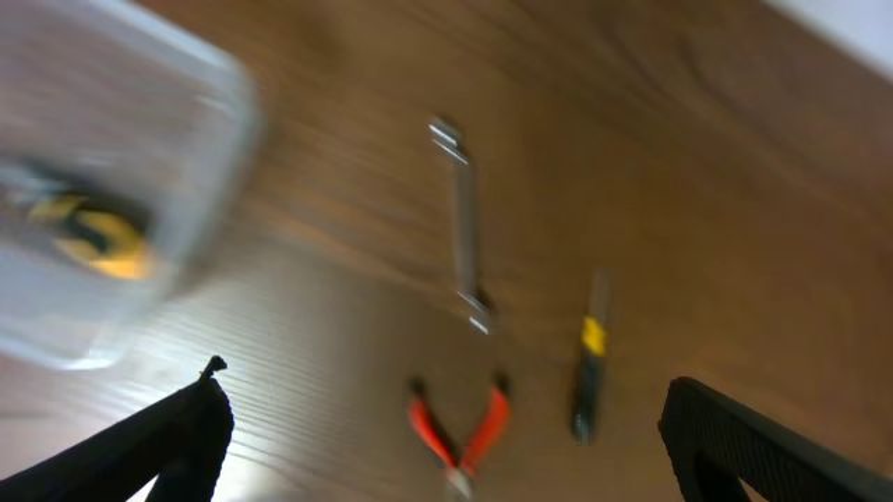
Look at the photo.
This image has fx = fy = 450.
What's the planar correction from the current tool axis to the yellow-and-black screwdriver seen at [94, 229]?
It's 23.9 centimetres to the left and 4.4 centimetres down.
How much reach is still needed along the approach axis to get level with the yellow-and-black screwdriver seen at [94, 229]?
Around 21.0 centimetres to go.
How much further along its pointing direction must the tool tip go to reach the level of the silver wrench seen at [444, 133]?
Approx. 28.6 centimetres.
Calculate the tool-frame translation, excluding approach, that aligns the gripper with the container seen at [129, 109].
To center the container seen at [129, 109] on the tool axis, the gripper moves 22.3 centimetres to the left and 2.9 centimetres up.
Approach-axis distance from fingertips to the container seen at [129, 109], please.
Around 25.5 centimetres forward.
